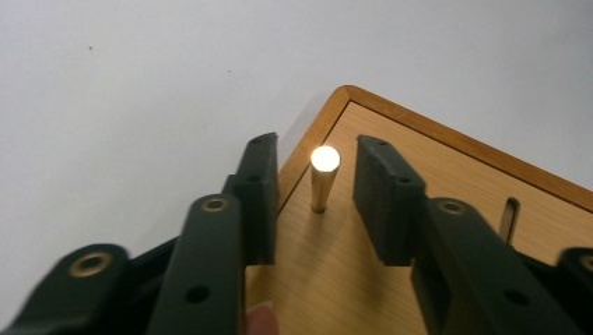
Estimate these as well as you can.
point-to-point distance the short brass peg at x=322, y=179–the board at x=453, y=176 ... 7 centimeters
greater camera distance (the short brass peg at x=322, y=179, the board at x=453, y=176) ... the board
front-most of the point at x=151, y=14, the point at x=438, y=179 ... the point at x=438, y=179
